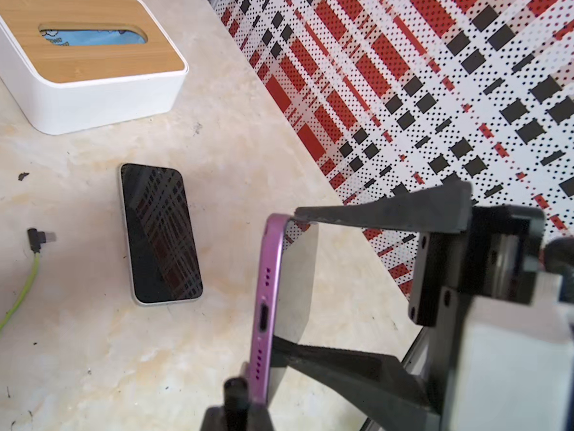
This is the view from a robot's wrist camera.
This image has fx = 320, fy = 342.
Q1. Find the depth of the point at 256,65.
A1. 687 mm

Q2. Find the distance between the point at 489,409 and the camera.
A2. 87 mm

Q3. Please tell me the depth of the point at 175,76 as seen from the camera.
A3. 372 mm

Q4. is the point at 315,19 further away than 300 mm from cam
Reply YES or NO.
A4. YES

Q5. Estimate how far from the lens the point at 242,202 is.
A5. 426 mm

Q6. What's the distance from my viewpoint to the point at 489,243?
A6. 168 mm

Q7. For this image, determine the depth of the point at 48,130.
A7. 294 mm

